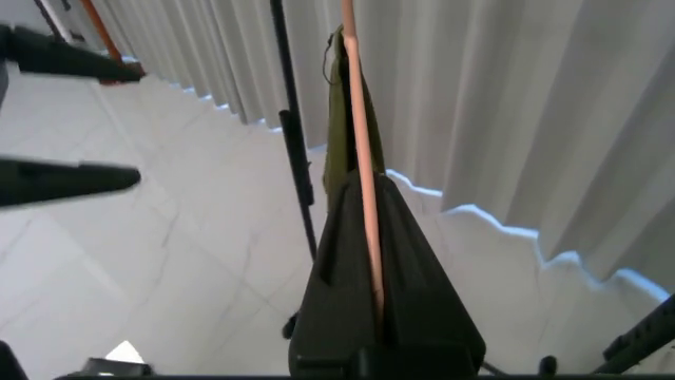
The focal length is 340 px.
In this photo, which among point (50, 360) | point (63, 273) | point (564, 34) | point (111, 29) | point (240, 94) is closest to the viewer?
point (564, 34)

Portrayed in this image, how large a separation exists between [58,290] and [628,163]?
2.02 metres

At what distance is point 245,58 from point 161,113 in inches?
35.93

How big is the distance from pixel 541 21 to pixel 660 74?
300 mm

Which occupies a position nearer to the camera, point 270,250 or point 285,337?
point 285,337

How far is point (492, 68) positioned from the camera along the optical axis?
1055mm

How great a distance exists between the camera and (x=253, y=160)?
1.86 meters

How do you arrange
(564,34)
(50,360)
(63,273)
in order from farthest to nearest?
(63,273)
(50,360)
(564,34)

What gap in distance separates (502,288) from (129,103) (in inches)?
104.31

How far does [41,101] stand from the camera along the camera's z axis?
8.615 ft

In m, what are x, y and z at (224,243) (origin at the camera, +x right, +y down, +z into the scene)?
(-0.480, 0.234, 1.466)

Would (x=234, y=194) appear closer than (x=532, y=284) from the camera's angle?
No

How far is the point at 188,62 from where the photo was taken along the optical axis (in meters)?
2.27

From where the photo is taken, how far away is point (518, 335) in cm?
109.3

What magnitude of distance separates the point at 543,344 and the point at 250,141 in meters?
1.67

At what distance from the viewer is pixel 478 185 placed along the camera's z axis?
137.8 cm

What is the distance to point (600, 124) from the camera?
0.94m

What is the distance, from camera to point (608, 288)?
46.58 inches

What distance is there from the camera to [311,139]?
6.138 feet

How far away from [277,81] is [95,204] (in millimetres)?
1115

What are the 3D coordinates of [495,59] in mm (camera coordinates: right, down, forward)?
(488, -396, 1034)

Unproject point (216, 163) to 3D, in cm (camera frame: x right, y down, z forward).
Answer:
(-65.5, -14.4, 187.7)

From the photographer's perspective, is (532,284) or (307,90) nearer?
(532,284)
